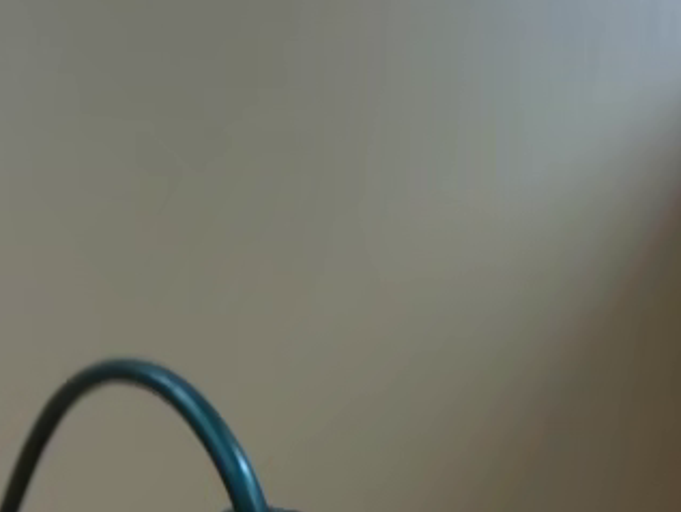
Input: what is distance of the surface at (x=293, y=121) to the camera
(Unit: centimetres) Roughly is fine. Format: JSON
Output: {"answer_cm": 56}
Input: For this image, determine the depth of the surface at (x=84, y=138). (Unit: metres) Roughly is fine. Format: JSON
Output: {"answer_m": 0.52}
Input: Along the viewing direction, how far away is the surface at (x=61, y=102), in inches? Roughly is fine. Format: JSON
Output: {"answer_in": 20}
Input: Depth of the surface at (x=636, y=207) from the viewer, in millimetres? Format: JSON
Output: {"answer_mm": 660}
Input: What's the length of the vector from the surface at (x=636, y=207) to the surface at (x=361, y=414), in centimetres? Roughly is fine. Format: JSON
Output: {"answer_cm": 31}
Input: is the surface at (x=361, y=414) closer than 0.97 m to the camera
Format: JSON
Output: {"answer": true}
